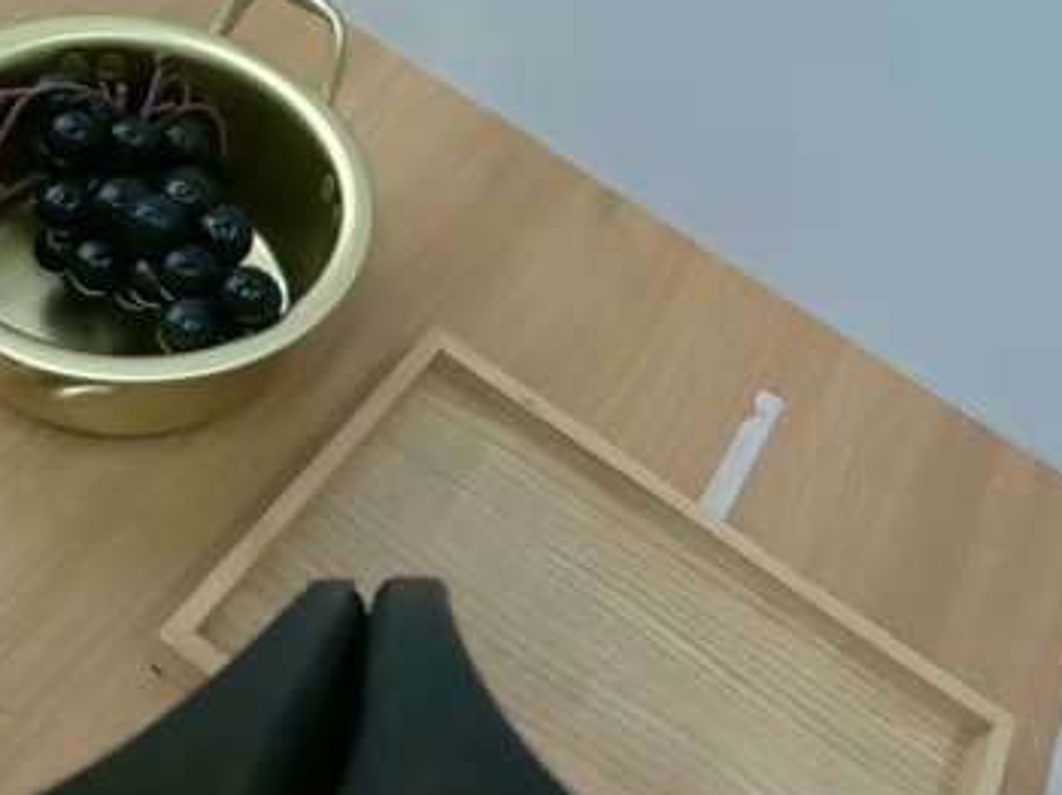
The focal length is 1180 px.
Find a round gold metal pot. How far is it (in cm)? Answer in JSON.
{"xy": [31, 353], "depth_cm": 33.9}
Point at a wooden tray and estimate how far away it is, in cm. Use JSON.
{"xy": [738, 723], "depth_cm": 41.1}
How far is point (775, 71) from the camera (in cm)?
48.5
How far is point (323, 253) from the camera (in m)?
0.433
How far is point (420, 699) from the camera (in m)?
0.091
